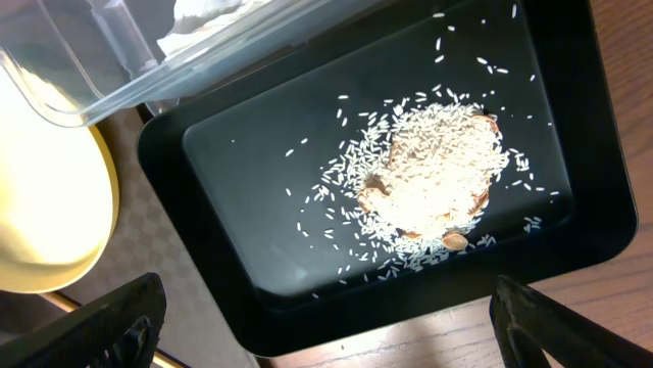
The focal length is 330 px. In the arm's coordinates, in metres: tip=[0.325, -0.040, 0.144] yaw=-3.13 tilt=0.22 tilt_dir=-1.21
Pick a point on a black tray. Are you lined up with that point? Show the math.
Black tray: at (220, 172)
Going straight down, the gripper lands at: (340, 184)
Gap right in the image ≈ -0.091 m
Gap up in the image ≈ 0.007 m
Image right, in the arm's axes = (cos(yaw), sin(yaw)) = (cos(-3.13), sin(-3.13)) = (-1.000, -0.012)
Image up, in the arm's axes = (-sin(yaw), cos(yaw)) = (0.012, -1.000)
Move = gap right * image right + gap up * image up = -0.091 * (-1.000, -0.012) + 0.007 * (0.012, -1.000) = (0.091, -0.006) m
Target = tip + move = (0.325, -0.040) + (0.091, -0.006) = (0.416, -0.046) m
Length of the move = sqrt(0.091^2 + (-0.006)^2) = 0.091 m
Lined up (within 0.02 m)? 0.091 >= 0.02, so no
